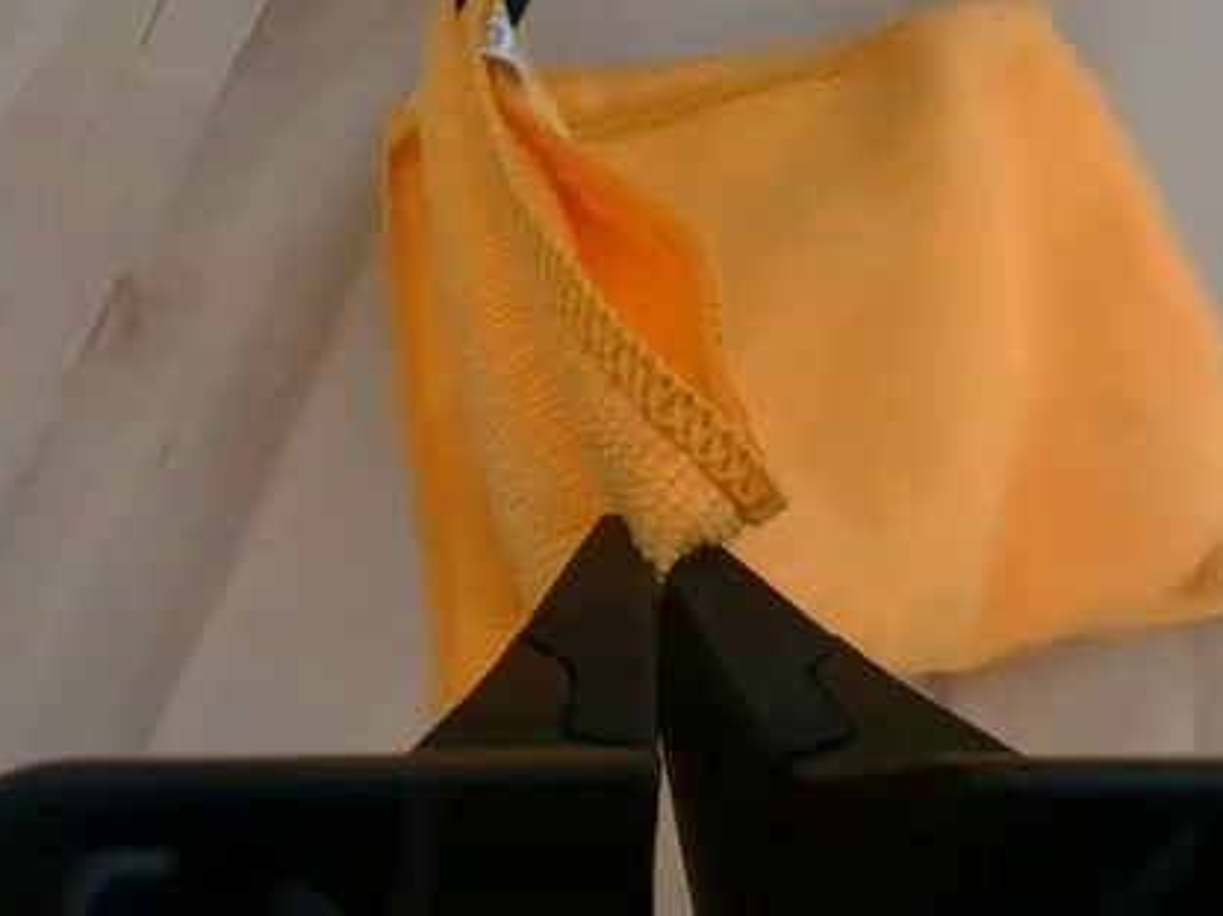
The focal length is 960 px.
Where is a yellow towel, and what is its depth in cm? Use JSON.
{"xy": [800, 307], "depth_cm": 18.8}
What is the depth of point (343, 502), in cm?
18.6
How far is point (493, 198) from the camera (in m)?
0.137
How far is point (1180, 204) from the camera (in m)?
0.230
